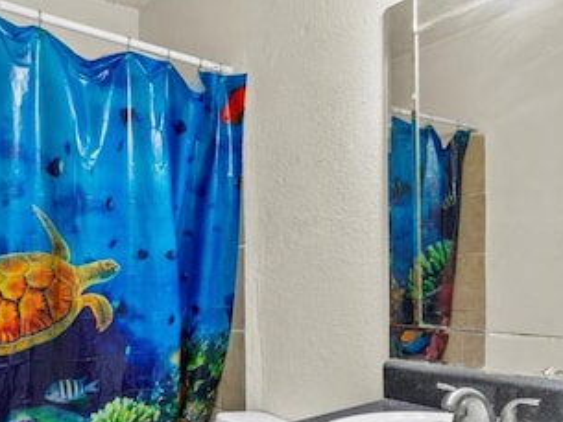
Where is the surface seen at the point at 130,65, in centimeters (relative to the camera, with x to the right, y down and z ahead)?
(-49, -46, 178)

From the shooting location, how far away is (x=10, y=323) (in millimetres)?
1491

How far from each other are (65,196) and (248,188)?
0.60 metres

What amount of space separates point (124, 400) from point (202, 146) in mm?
877

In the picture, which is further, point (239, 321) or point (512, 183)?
point (239, 321)

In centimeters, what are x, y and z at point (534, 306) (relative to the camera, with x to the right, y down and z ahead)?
(53, 20, 116)

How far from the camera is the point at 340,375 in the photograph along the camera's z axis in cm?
150

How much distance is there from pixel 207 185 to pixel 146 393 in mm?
720

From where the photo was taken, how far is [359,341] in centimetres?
146

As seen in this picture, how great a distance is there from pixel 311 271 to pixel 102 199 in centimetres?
68

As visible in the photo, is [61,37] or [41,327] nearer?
[41,327]

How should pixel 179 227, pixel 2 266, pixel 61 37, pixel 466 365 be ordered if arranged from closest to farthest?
pixel 466 365 < pixel 2 266 < pixel 179 227 < pixel 61 37

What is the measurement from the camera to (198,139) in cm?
190

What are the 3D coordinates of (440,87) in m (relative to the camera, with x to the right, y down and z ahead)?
(0.38, -0.29, 1.37)

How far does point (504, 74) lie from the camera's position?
4.12 feet

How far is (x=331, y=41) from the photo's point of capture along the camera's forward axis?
161 cm

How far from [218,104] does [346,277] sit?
2.58ft

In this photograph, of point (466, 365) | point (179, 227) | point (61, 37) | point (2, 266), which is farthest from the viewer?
point (61, 37)

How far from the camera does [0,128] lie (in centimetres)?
154

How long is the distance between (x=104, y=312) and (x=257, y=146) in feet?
2.42

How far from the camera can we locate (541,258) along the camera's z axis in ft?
3.81

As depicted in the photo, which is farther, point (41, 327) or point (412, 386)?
point (41, 327)

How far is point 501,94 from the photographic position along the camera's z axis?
1.26 metres
